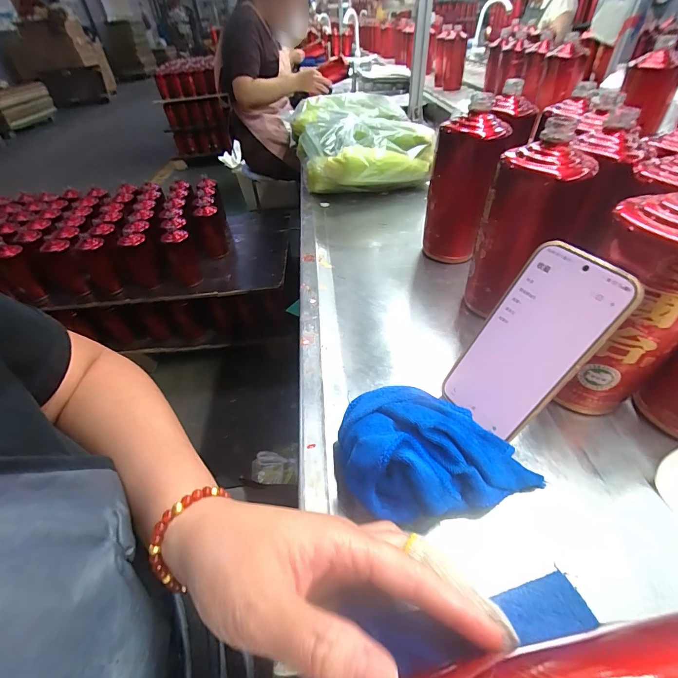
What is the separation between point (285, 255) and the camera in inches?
48.86

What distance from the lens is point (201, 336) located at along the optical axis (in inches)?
48.59

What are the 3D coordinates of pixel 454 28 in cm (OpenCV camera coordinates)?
(35.5, -95.8, 107.6)

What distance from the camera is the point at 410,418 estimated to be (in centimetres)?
26.1

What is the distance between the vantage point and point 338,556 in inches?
6.74

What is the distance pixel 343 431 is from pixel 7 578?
0.20 metres

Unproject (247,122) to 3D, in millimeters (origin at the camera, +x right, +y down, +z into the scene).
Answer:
(-346, -815, 1318)

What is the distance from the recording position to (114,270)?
1.08m

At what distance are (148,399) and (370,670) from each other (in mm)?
244

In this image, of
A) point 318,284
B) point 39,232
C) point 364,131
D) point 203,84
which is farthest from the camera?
point 203,84

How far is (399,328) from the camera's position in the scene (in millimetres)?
406

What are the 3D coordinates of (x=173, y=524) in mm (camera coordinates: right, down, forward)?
(-89, 100, 188)

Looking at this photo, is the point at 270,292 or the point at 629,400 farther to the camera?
the point at 270,292

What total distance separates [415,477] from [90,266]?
1.21m

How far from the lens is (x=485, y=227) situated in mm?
361

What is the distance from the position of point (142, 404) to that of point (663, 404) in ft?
1.40

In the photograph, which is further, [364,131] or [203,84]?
[203,84]

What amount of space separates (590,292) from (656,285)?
0.03 meters

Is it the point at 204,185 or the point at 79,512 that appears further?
the point at 204,185

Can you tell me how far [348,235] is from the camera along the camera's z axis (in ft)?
2.26

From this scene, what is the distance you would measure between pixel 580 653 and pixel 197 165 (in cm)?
290.4

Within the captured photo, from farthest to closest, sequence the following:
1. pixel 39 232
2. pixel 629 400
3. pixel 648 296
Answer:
pixel 39 232 → pixel 629 400 → pixel 648 296

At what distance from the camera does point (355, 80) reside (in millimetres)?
1423
